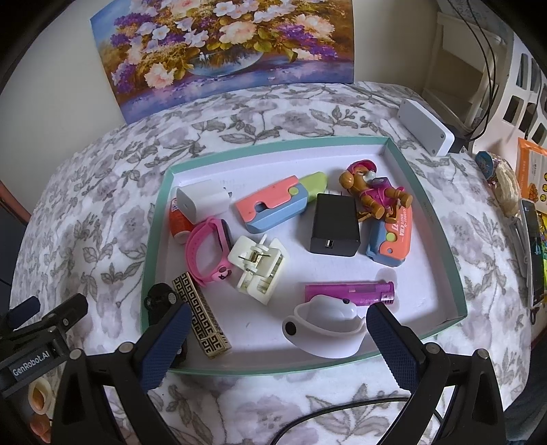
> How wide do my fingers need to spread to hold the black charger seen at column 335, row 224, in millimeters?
About 40 mm
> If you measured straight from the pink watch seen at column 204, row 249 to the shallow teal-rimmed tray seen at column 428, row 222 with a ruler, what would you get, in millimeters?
About 237 mm
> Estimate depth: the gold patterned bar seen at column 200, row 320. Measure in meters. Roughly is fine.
About 0.16 m
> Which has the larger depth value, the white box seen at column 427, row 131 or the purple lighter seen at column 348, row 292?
The white box
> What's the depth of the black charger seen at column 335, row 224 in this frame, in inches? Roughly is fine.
About 7 in
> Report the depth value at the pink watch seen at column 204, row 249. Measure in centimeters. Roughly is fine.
About 21 cm
